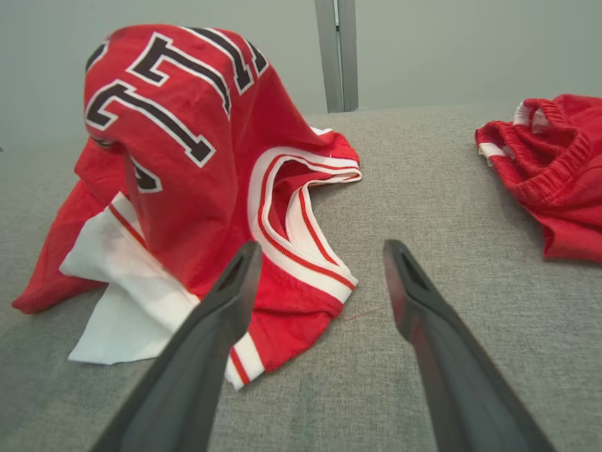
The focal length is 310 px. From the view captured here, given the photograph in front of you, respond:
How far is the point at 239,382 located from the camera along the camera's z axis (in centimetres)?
15.1

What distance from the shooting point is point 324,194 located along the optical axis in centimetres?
24.6

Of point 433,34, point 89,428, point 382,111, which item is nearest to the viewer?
point 89,428

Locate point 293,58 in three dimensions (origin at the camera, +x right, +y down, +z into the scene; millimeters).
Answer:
(-14, -322, 588)

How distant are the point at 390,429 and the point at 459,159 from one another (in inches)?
8.37

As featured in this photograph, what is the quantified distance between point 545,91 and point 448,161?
1.682 feet

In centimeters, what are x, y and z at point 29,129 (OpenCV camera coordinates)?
(-66.3, -23.7, 74.6)

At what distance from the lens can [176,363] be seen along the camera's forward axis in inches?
2.59

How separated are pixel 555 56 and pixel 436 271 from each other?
0.613 meters

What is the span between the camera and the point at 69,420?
0.157 metres

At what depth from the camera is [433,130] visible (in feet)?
0.983

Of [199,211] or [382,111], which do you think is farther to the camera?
[382,111]

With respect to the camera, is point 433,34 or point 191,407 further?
point 433,34

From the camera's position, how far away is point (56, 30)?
58.5cm

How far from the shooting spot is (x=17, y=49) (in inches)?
24.14

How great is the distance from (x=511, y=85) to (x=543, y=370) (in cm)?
62.2

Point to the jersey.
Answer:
(186,156)

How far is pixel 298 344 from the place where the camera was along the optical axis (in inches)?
6.37
